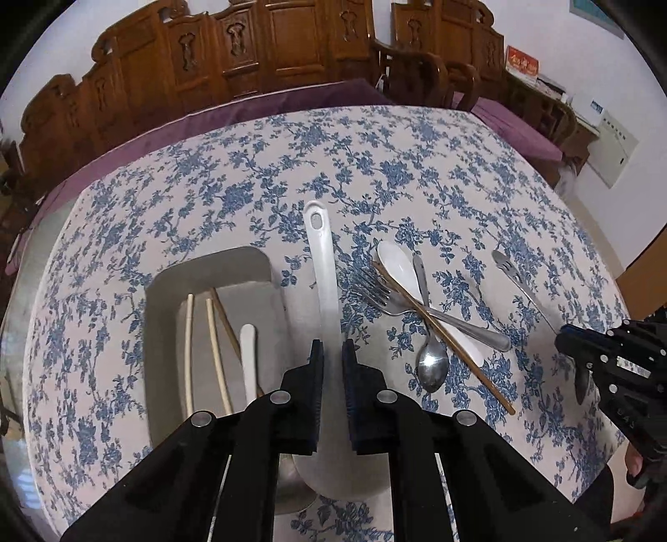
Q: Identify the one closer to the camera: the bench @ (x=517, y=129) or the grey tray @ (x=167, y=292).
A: grey tray
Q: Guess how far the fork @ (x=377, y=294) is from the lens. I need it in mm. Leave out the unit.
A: 246
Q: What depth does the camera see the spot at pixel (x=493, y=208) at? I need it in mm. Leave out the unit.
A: 314
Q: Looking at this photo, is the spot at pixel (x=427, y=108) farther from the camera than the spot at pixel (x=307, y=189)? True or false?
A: true
